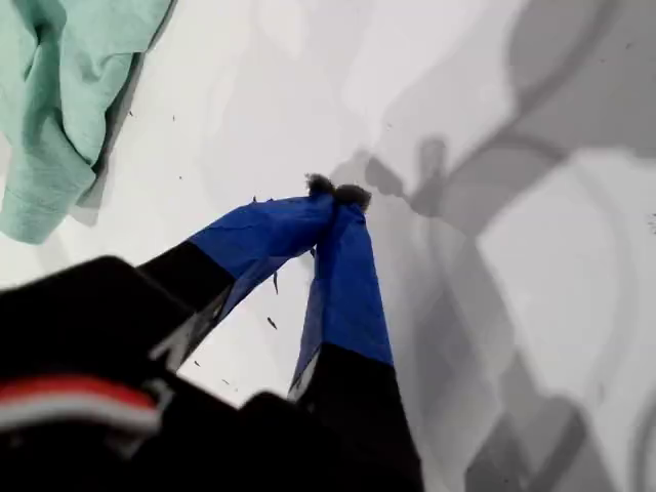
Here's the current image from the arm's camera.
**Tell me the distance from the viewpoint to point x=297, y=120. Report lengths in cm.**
22.9 cm.

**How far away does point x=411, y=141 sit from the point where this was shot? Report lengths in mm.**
199 mm.

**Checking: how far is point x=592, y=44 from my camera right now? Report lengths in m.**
0.161 m.

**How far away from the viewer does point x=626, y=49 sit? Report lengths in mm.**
156 mm.

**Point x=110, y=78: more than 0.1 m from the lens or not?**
Yep.

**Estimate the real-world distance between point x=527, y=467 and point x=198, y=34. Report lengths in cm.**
24.6 cm.

